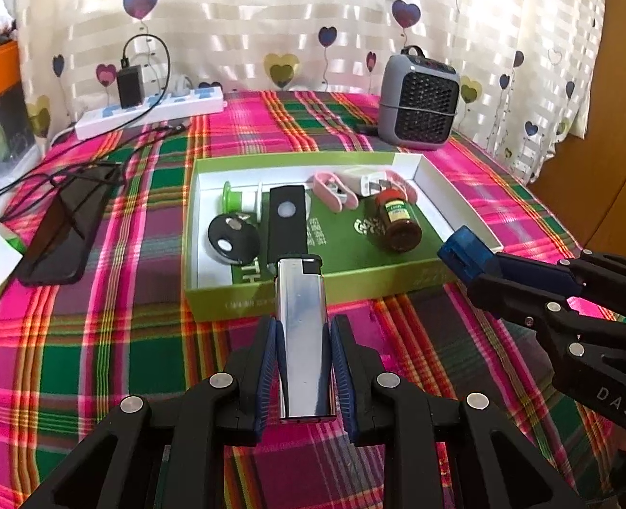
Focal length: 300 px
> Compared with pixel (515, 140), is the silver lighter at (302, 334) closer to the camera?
Yes.
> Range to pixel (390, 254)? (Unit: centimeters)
Approximately 23.4 cm.
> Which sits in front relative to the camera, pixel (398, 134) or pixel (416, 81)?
The nearer one is pixel (416, 81).
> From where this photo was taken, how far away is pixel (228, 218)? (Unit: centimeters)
Roughly 20.7 cm.
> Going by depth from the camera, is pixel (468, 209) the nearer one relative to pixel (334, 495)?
No.
